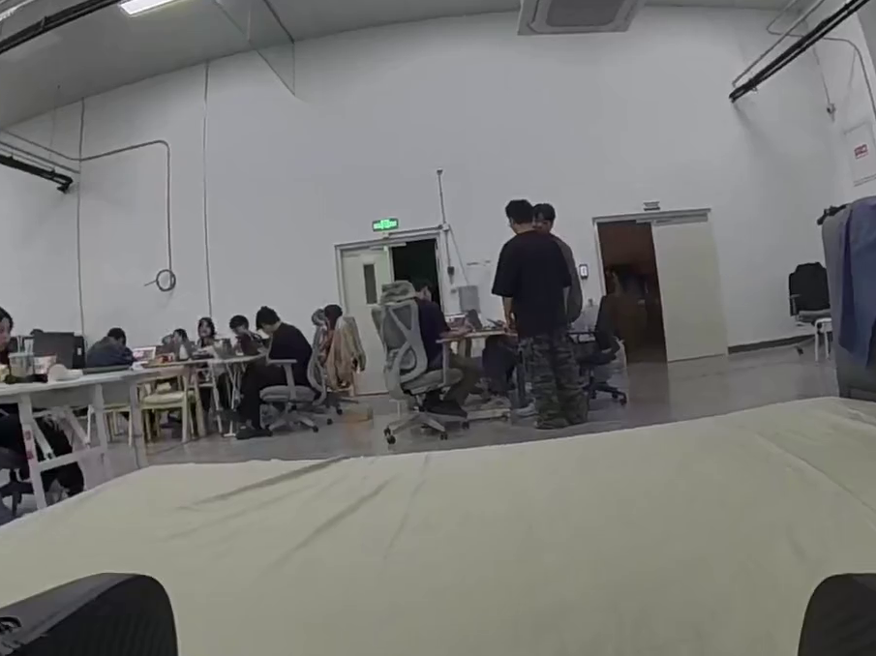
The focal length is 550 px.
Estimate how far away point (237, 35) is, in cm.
690.7
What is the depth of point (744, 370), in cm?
583.4
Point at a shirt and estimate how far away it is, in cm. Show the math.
Location: (528, 272)
Endpoints: (524, 334), (541, 232)
Size in pixels = √((541 - 524)² + (334 - 232)²) = 103 px
Real size ≈ 72.4 cm
Distance = focal length × real size / size in pixels = 550 × 72.4 / 103 = 386.6 cm
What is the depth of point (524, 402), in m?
4.659
